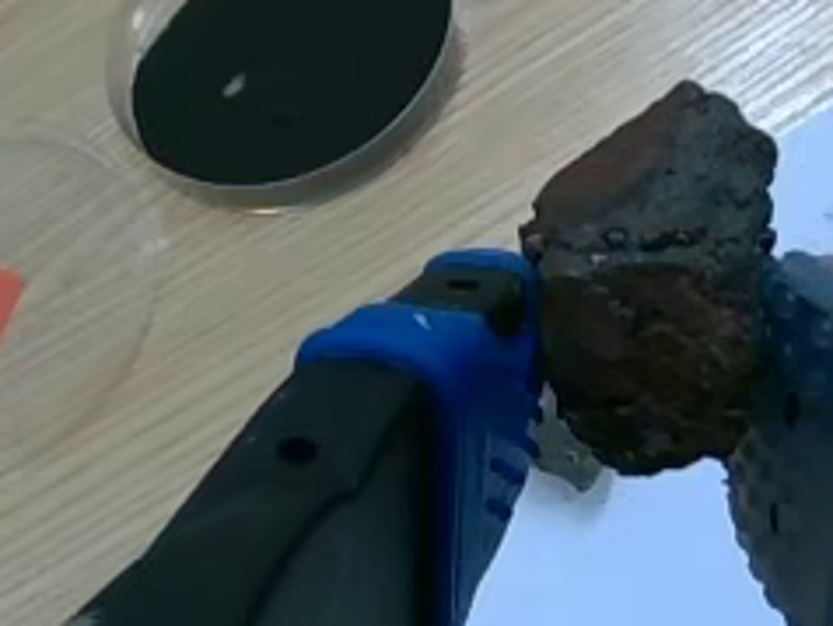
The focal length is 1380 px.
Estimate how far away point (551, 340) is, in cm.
12.4
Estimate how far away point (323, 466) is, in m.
0.10
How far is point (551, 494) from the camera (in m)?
0.28
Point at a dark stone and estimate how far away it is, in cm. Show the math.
Location: (652, 236)
Endpoints: (545, 274), (759, 284)
Apparent size = √((759 - 545)² + (284 - 274)²) = 214 px
Actual size ≈ 1.8 cm
Distance = focal length × actual size / apparent size = 1380 × 1.8 / 214 = 11.6 cm
